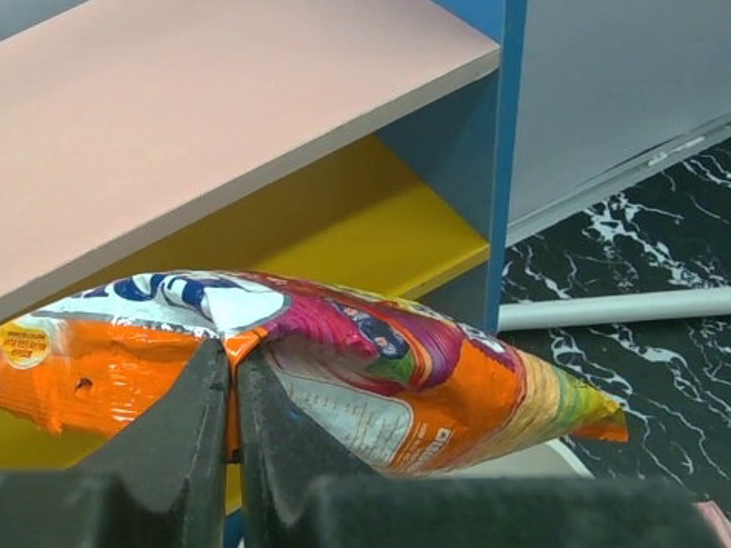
Query: Please tell me the depth of the point at (323,196) as seen from the camera.
(A) 0.241 m
(B) 0.432 m
(C) 0.775 m
Result: B
Query: Please tell me the depth of the orange snack packet at pixel (433,379) as seen from the camera.
(A) 0.158 m
(B) 0.239 m
Result: A
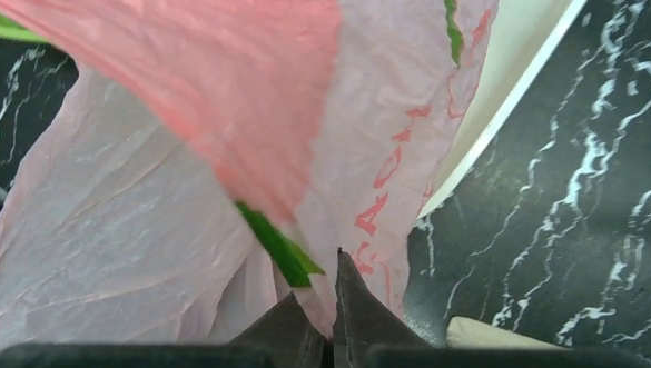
Query: Please tell me the depth of the point at (470,256) as seen from the camera.
(A) 0.414 m
(B) 0.813 m
(C) 0.211 m
Result: A
Query: Please tell me the depth of the point at (457,312) as seen from the camera.
(A) 0.622 m
(B) 0.413 m
(C) 0.274 m
Result: B
